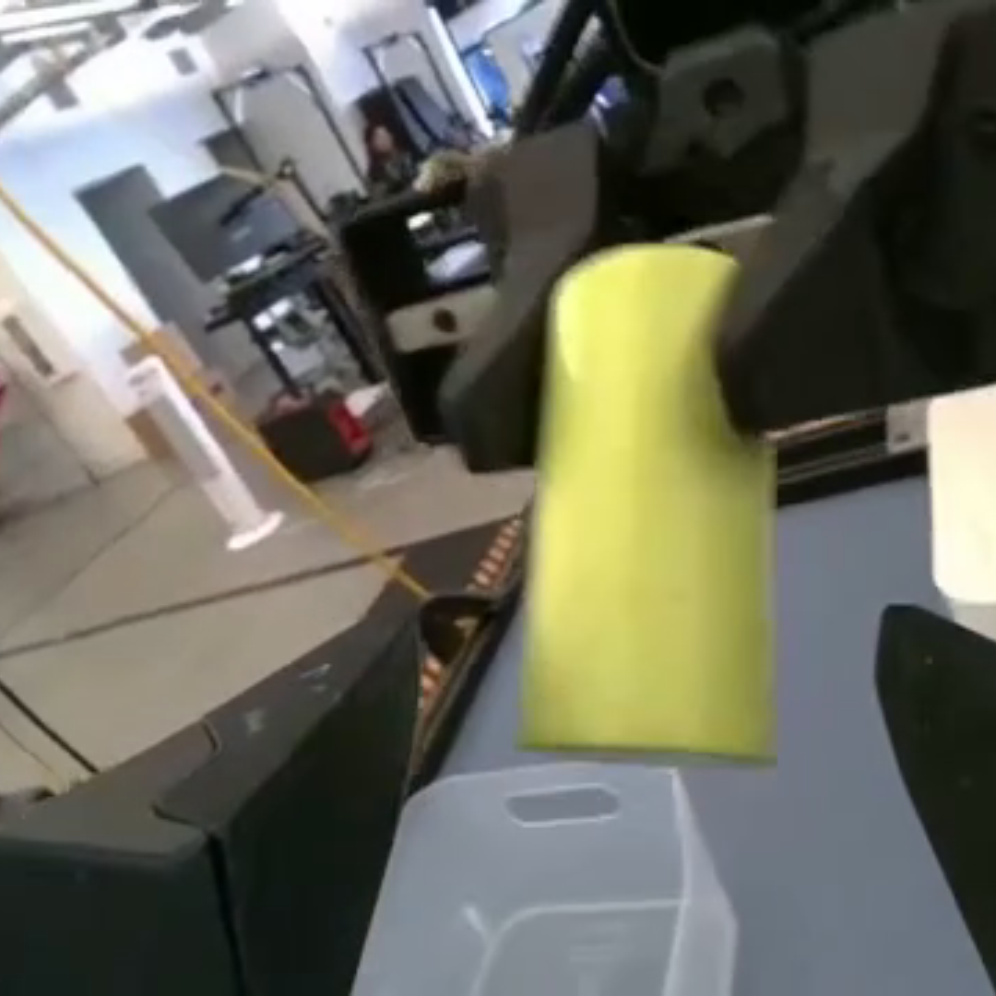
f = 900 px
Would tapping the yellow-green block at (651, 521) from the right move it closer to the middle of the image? Yes.
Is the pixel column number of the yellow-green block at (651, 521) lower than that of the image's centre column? No.
